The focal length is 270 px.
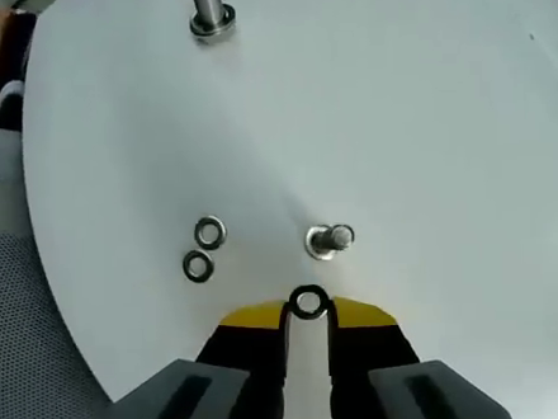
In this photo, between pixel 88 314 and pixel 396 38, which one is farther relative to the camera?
pixel 396 38

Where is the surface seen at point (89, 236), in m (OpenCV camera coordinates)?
(-0.130, 0.022, 0.150)

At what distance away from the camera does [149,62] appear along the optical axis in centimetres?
17.0

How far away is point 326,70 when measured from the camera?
16.3 cm

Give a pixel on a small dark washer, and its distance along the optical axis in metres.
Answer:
[308,302], 0.127 metres

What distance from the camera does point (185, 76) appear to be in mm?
166

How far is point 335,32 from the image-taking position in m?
0.17

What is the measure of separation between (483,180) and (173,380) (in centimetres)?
20.3

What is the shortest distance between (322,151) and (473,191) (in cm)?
10.8

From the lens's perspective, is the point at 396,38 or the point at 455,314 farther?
the point at 396,38

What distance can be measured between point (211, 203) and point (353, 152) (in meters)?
0.09

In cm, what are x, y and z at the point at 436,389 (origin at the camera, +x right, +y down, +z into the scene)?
(3.7, 4.5, 4.6)

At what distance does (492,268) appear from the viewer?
0.453 ft

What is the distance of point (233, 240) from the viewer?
5.81 inches

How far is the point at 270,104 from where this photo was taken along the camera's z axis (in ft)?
0.52

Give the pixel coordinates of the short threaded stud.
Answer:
[330,240]

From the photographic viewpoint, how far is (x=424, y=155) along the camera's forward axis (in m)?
0.15

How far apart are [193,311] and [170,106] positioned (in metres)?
0.13

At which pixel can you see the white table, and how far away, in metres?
(444,107), 0.157 metres
